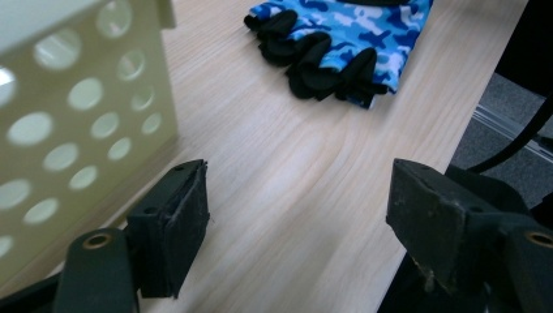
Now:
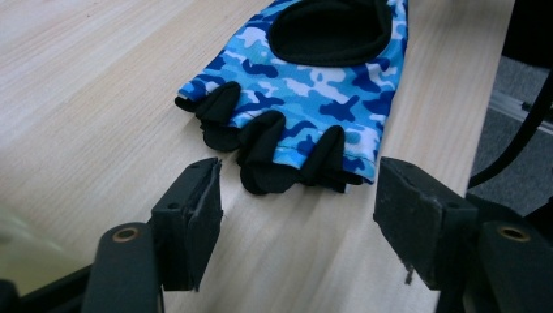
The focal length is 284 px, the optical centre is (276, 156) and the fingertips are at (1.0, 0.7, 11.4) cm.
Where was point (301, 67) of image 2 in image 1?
[348, 4]
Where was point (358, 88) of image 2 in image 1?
[390, 24]
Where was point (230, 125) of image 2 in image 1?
[288, 38]
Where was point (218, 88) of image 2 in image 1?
[280, 12]
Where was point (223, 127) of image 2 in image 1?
[281, 40]
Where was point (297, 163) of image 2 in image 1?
[339, 66]
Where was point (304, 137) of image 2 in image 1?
[346, 50]
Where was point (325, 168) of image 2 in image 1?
[359, 78]
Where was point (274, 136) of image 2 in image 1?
[322, 48]
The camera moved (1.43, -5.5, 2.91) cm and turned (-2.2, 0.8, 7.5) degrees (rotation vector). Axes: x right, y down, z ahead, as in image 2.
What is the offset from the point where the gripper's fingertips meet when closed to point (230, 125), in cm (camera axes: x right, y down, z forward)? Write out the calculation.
Same point in image 1: (288, 38)
Lens distortion: small
Without the rotation = (288, 38) rotated by (2.2, -0.8, -7.5) degrees = (268, 25)
Parallax in y = 25 - 125 = -100 px
Pixels from centre = 25 - 156 = -131 px
Depth = (focal length * move down - pixels from centre * move ahead) / parallax = (284 * (-5.5) - (-131) * 2.91) / (-100) = (-1562 - (-381.21)) / (-100) = -1180.79 / (-100) = 11.8 cm
Right of the camera = (x - centre x) * depth / focal length = (230 - 276) * 11.8 / 284 = -1.9 cm
Down from the camera = (y - centre y) * depth / focal length = (125 - 156) * 11.8 / 284 = -1.3 cm
Offset = (right, down, depth) - fingertips = (-1.9, -1.3, 11.8) - (1.0, 0.7, 11.4) = (-2.9, -2.0, 0.4) cm
Between the fingers? maybe
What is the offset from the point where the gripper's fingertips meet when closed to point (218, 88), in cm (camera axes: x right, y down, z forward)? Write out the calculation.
Same point in image 1: (280, 12)
Lens distortion: small
Without the rotation = (280, 12) rotated by (2.2, -0.8, -7.5) degrees = (256, -1)
Parallax in y = -1 - 88 = -89 px
Pixels from centre = -1 - 156 = -157 px
Depth = (focal length * move down - pixels from centre * move ahead) / parallax = (284 * (-5.5) - (-157) * 2.91) / (-89) = (-1562 - (-456.87)) / (-89) = -1105.13 / (-89) = 12.4 cm
Right of the camera = (x - centre x) * depth / focal length = (218 - 276) * 12.4 / 284 = -2.5 cm
Down from the camera = (y - centre y) * depth / focal length = (88 - 156) * 12.4 / 284 = -3.0 cm
Offset = (right, down, depth) - fingertips = (-2.5, -3.0, 12.4) - (1.0, 0.7, 11.4) = (-3.5, -3.7, 1.0) cm
Between the fingers? no
